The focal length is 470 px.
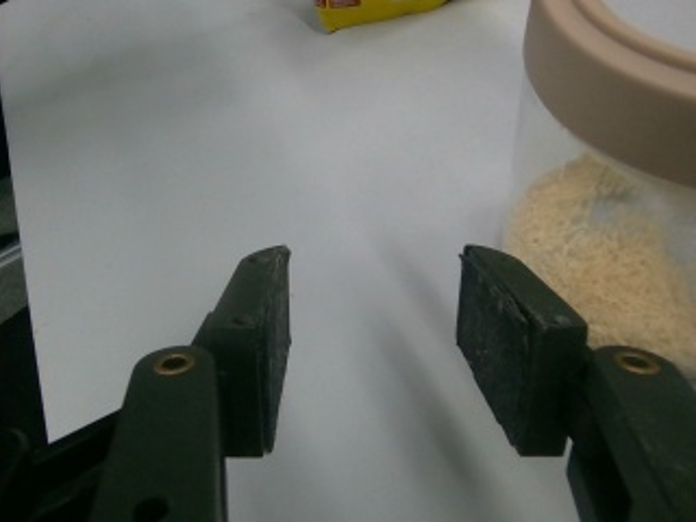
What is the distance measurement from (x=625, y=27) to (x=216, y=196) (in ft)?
0.548

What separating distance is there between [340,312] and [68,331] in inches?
4.26

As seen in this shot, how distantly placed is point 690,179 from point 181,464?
0.082m

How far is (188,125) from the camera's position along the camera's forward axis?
24.0 cm

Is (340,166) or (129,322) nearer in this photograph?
(129,322)

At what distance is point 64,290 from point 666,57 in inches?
8.28

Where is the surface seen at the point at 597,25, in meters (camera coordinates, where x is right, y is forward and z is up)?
(0.040, 0.077, 0.038)

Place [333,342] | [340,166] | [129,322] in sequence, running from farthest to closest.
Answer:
[340,166] → [129,322] → [333,342]

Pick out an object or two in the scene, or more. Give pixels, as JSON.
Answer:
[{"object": "jar", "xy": [640, 251]}]

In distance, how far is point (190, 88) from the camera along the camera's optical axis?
0.847ft

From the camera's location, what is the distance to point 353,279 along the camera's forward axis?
0.552 feet

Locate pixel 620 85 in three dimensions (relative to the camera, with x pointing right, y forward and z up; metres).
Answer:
(0.041, 0.072, 0.027)

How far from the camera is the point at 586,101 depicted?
8.0cm

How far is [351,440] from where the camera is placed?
13.8 centimetres

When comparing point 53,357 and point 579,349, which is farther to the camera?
point 53,357

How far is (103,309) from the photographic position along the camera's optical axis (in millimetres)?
183

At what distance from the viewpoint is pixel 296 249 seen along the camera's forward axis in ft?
0.594

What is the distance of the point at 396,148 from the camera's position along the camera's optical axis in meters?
0.201
